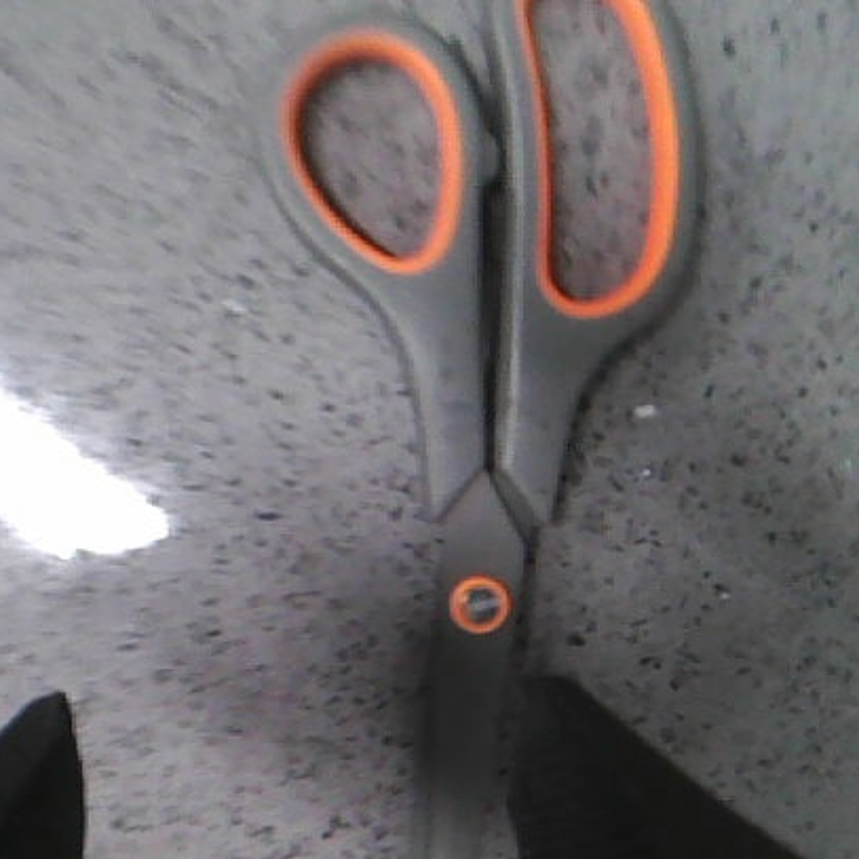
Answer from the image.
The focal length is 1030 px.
is the scissors at <499, 378> left of the jaws
a. No
b. Yes
-> a
How deep is the scissors at <499, 378> relative to the fingertips, in the gripper's pointing direction?
a. 55.7 cm
b. 15.9 cm
c. 29.7 cm
d. 8.5 cm
-> d
tell me up or down in the wrist image to point at the scissors at <499, 378>
a. down
b. up
-> b
